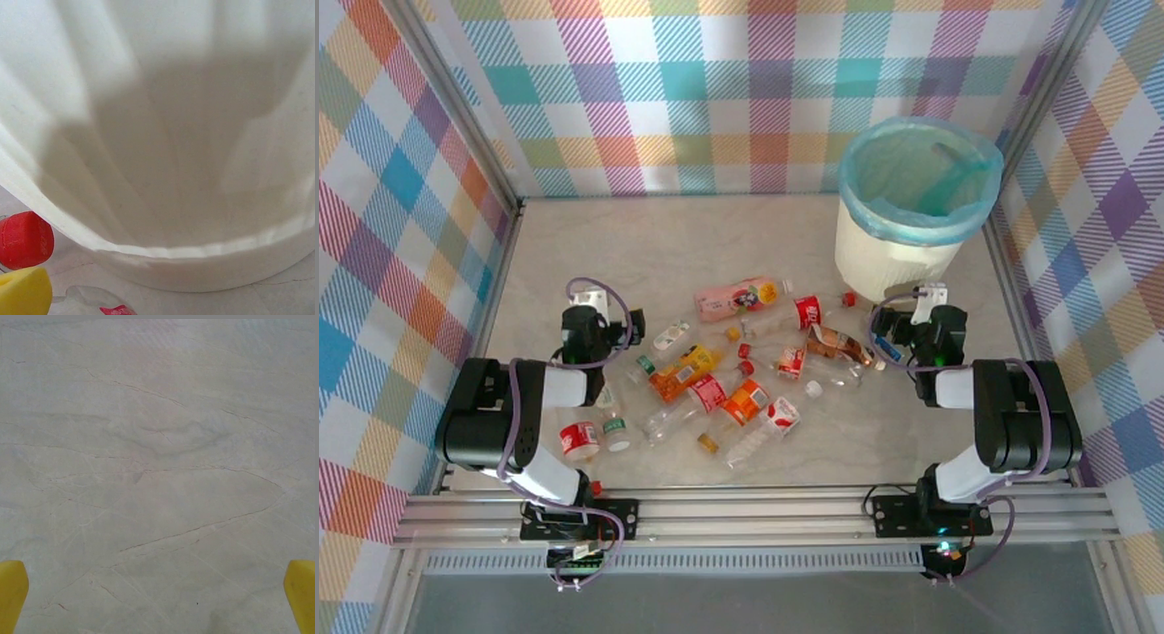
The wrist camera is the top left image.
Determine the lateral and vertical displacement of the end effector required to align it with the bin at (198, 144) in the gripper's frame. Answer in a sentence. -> Adjust 1 mm to the right and 51 mm up.
